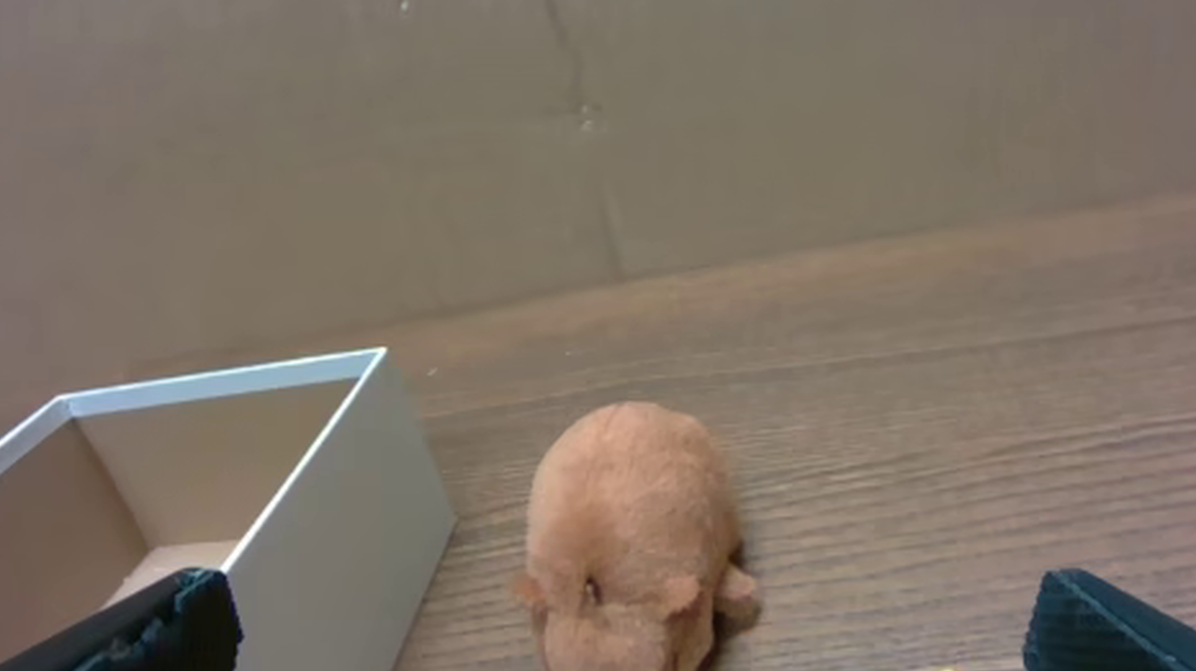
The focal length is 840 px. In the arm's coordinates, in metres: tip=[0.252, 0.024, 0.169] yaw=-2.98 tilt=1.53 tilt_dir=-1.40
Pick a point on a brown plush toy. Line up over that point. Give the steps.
Brown plush toy: at (631, 577)
Going straight down, the gripper lands: below the image
Offset right in the image: about -0.026 m
Offset up in the image: about 0.135 m
Image right, in the arm's axes = (cos(yaw), sin(yaw)) = (cos(-2.98), sin(-2.98)) = (-0.987, -0.161)
Image up, in the arm's axes = (-sin(yaw), cos(yaw)) = (0.161, -0.987)
Move = offset right * image right + offset up * image up = -0.026 * (-0.987, -0.161) + 0.135 * (0.161, -0.987) = (0.047, -0.129) m
Target = tip + move = (0.252, 0.024) + (0.047, -0.129) = (0.299, -0.105) m
Length of the move = sqrt(0.047^2 + (-0.129)^2) = 0.137 m
Lined up before moving (within 0.02 m)? 0.137 >= 0.02, so no
